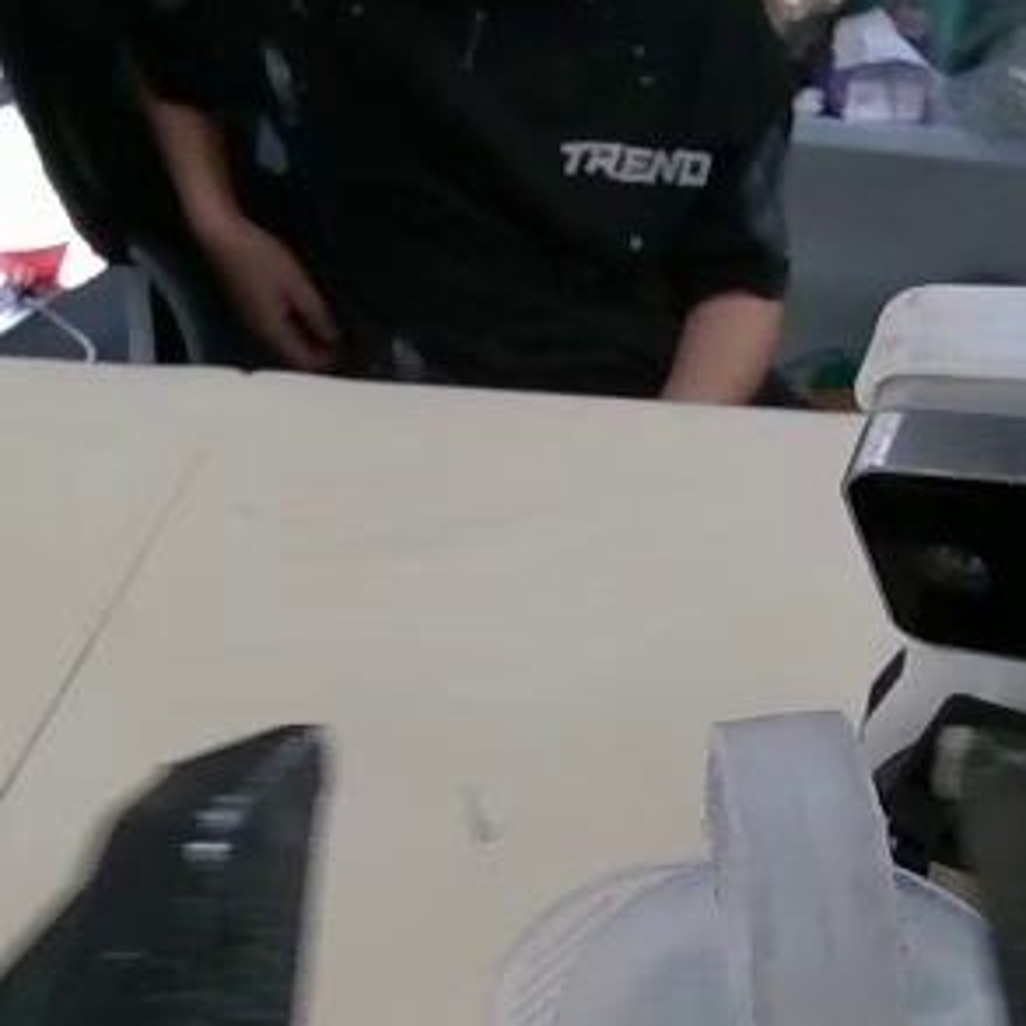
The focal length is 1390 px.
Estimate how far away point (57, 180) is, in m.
1.017
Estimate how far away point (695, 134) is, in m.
0.978
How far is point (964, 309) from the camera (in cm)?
16.2
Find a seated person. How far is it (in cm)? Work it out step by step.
Pixel: (484, 89)
Edge pixels: (146, 105), (790, 118)
Apparent size = √((790 − 146)² + (118 − 105)²) = 644 px
Real size ≈ 47.9 cm
Distance from the camera = focal length × real size / apparent size = 1390 × 47.9 / 644 = 103.4 cm
